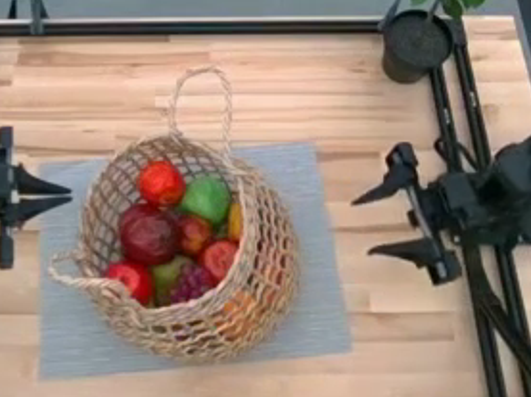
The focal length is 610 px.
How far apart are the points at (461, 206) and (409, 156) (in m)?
0.098
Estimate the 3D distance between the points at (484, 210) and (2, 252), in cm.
57.6
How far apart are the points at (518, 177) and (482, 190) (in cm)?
7.4
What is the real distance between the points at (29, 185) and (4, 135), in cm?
7.3
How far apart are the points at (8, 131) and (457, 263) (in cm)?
58.5
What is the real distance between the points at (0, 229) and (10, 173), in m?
0.074
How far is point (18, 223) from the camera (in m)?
0.782
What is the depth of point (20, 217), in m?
0.770
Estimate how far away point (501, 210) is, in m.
0.775
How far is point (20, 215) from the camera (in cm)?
77.0
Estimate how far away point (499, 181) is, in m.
0.731
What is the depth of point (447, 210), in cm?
75.1
